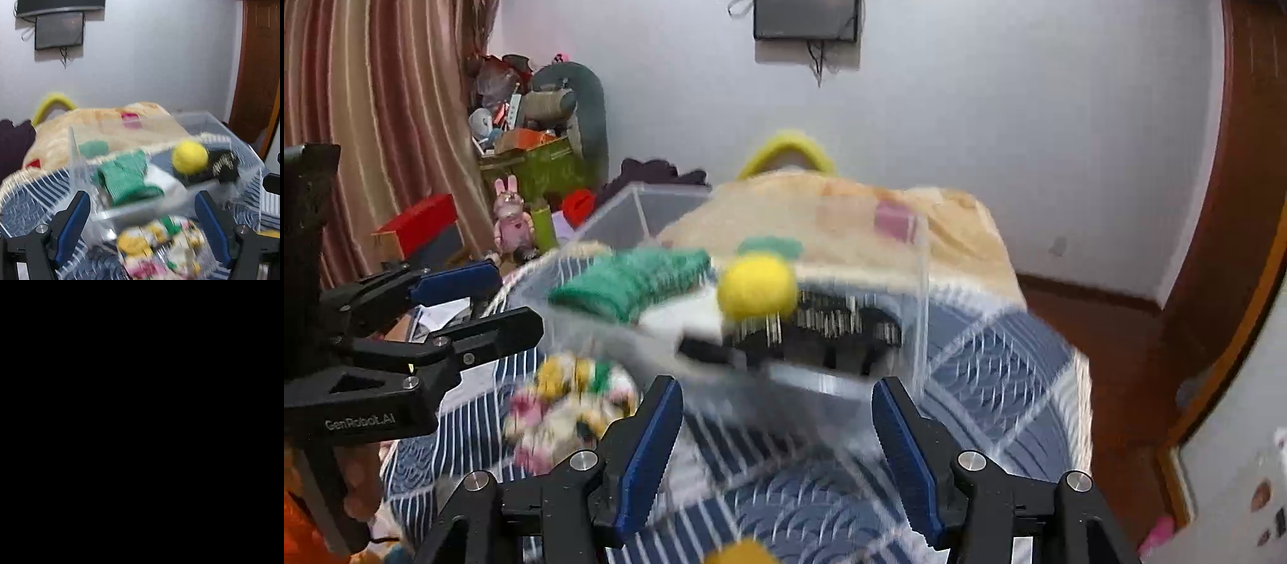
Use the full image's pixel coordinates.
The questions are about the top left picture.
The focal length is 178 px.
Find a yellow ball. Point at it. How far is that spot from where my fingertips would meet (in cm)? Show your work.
Where the fingertips would meet: pixel (143, 194), depth ≈ 13.1 cm
Yellow ball: pixel (189, 156), depth ≈ 22.2 cm
Ahead = object depth - fingertip depth = 22.2 - 13.1 = 9.1 cm
Right of the fingertips ≈ 6.0 cm
Down from the fingertips ≈ -2.4 cm
Straight-line distance = √(ahead² + right² + down²) = √(9.1² + 6.0² + (-2.4)²) = 11.2 cm
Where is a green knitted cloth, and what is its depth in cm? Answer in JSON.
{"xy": [126, 177], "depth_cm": 19.2}
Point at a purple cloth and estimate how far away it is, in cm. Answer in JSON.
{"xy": [5, 151], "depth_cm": 53.1}
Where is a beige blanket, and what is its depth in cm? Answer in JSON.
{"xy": [91, 126], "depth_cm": 26.3}
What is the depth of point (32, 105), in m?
1.27
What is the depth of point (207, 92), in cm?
202.0
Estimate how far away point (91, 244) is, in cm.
18.4
